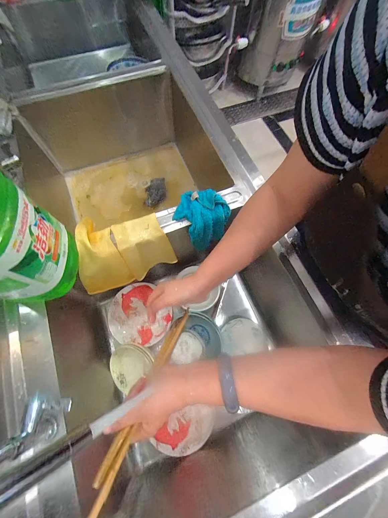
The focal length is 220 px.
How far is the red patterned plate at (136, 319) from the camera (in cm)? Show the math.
Endpoints: (107, 315), (173, 315)
Actual span ≈ 21.0 cm
Span in the image = 173 - 107 = 66 px
Depth = focal length * actual span / span in the image = 220 * 21.0 / 66 = 70.0 cm
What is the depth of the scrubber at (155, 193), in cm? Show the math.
Endpoints: (155, 178), (155, 208)
Actual span ≈ 11.7 cm
Span in the image = 208 - 178 = 30 px
Depth = focal length * actual span / span in the image = 220 * 11.7 / 30 = 85.8 cm
